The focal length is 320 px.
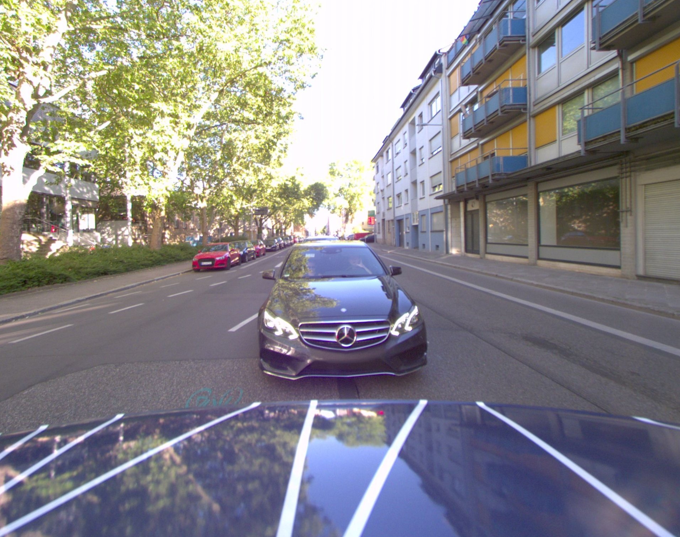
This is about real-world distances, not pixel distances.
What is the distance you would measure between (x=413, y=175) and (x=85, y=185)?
30.2m

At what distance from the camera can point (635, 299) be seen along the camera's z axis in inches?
317

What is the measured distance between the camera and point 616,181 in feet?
32.7

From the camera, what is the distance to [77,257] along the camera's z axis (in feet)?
41.3

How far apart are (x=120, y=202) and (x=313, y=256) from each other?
1633 inches

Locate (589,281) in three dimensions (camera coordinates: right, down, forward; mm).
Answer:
(7352, 345, 10345)

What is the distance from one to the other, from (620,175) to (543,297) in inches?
176

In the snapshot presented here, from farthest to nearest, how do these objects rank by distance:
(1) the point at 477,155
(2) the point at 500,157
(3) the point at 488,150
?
(1) the point at 477,155, (3) the point at 488,150, (2) the point at 500,157

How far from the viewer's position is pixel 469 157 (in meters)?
18.6

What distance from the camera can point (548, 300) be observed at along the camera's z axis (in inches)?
338

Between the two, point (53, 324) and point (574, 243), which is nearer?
point (53, 324)

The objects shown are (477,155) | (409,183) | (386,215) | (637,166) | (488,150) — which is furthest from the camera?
(386,215)

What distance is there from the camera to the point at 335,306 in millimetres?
3667

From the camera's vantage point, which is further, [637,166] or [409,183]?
[409,183]

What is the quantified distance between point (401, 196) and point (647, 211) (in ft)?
85.5

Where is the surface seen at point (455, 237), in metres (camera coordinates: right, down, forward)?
(7.32, -2.09, 21.46)

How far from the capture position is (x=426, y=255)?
76.9 feet

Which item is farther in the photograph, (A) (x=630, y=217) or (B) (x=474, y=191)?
(B) (x=474, y=191)

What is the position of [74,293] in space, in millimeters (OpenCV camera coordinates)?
(-8618, 818, 9897)

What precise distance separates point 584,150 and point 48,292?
16319 mm

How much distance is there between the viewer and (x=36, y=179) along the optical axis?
9.84 meters

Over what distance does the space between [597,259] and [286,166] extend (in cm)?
2708

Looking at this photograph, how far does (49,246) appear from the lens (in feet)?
57.8
